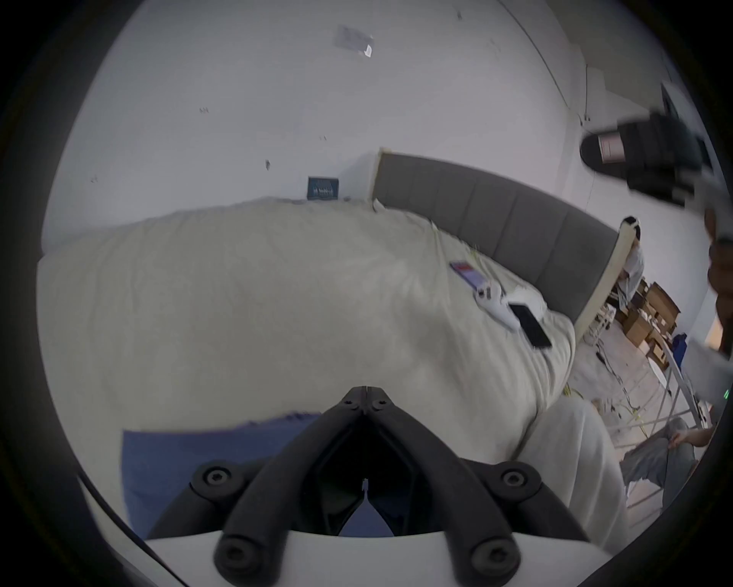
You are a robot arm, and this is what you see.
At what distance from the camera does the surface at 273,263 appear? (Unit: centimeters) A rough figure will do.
About 43 centimeters.
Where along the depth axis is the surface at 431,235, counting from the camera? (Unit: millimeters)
About 732 millimeters from the camera.
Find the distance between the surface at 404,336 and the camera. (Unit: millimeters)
It's roughly 334 millimeters from the lens.
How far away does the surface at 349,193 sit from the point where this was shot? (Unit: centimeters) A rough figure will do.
I'd estimate 118 centimeters.
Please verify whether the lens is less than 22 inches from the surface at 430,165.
no
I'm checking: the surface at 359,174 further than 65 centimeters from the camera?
yes
